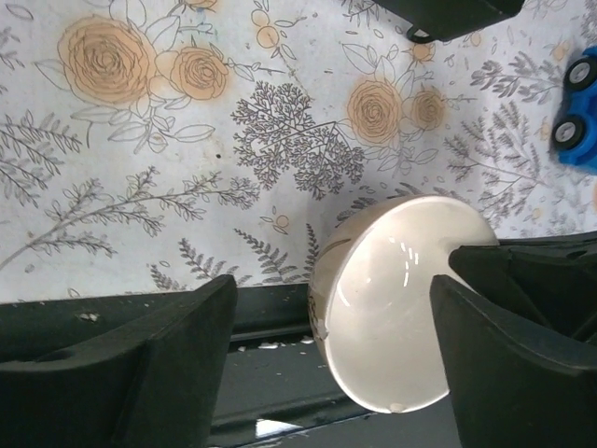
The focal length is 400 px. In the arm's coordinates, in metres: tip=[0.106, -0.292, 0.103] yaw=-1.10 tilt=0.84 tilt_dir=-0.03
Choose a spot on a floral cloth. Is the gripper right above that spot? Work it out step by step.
Floral cloth: pixel (175, 131)
Going straight down, the gripper lands at: (261, 237)
Gap right in the image ≈ -0.042 m
Gap up in the image ≈ 0.058 m
Image right, in the arm's axes = (cos(yaw), sin(yaw)) = (cos(-1.10), sin(-1.10)) = (0.454, -0.891)
Image up, in the arm's axes = (-sin(yaw), cos(yaw)) = (0.891, 0.454)
Move = gap right × image right + gap up × image up = -0.042 × (0.454, -0.891) + 0.058 × (0.891, 0.454) = (0.033, 0.064) m
New position = tip + move = (0.106, -0.292) + (0.033, 0.064) = (0.139, -0.228) m
Length of the move = √(0.033² + 0.064²) = 0.072 m
Lined up (within 0.02 m)? 0.072 ≥ 0.02, so no
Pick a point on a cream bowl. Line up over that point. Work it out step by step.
Cream bowl: pixel (384, 254)
Going straight down, the gripper lands at: (261, 237)
Gap right in the image ≈ 0.076 m
Gap up in the image ≈ -0.015 m
Image right, in the arm's axes = (cos(yaw), sin(yaw)) = (cos(-1.10), sin(-1.10)) = (0.454, -0.891)
Image up, in the arm's axes = (-sin(yaw), cos(yaw)) = (0.891, 0.454)
Move = gap right × image right + gap up × image up = 0.076 × (0.454, -0.891) + (-0.015) × (0.891, 0.454) = (0.021, -0.075) m
New position = tip + move = (0.106, -0.292) + (0.021, -0.075) = (0.127, -0.367) m
Length of the move = √(0.021² + (-0.075)²) = 0.078 m
Lined up already (within 0.02 m)? 0.078 ≥ 0.02, so no
